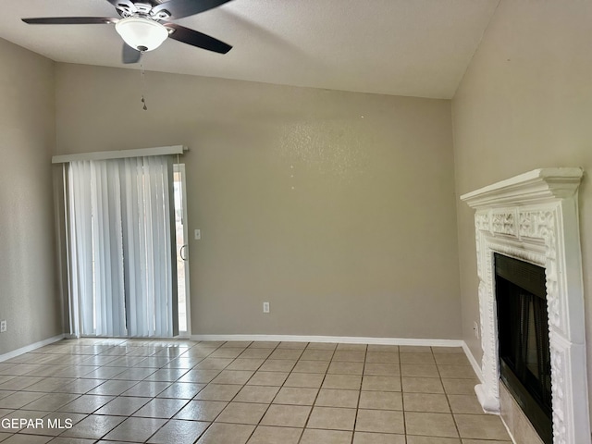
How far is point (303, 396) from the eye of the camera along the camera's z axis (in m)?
2.84

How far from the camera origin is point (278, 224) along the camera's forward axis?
4.14m

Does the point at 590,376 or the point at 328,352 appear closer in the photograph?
the point at 590,376

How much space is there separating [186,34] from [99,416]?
2.53m

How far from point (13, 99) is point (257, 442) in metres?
4.06

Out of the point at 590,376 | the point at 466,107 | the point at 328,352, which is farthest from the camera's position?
the point at 328,352

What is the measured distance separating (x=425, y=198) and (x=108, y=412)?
316 centimetres

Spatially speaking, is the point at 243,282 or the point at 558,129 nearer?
the point at 558,129

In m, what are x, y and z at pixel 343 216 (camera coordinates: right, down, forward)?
(0.48, -0.05, 4.00)

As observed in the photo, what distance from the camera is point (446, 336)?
3.84 metres

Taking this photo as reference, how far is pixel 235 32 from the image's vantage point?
298 centimetres

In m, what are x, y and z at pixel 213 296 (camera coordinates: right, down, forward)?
(-0.89, 0.80, 4.26)

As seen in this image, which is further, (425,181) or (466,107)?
(425,181)

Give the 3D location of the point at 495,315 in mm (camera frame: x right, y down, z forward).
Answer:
(1181, 556, 2359)

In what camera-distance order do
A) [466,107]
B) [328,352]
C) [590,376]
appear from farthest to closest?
[328,352] → [466,107] → [590,376]

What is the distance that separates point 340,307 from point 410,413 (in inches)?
61.6

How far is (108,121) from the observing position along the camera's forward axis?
4.47 m

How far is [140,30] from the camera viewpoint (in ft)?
7.16

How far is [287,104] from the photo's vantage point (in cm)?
410

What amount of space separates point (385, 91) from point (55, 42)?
3206 mm

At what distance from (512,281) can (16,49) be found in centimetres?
490

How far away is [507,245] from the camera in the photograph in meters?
2.01

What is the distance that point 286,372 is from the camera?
3314 millimetres
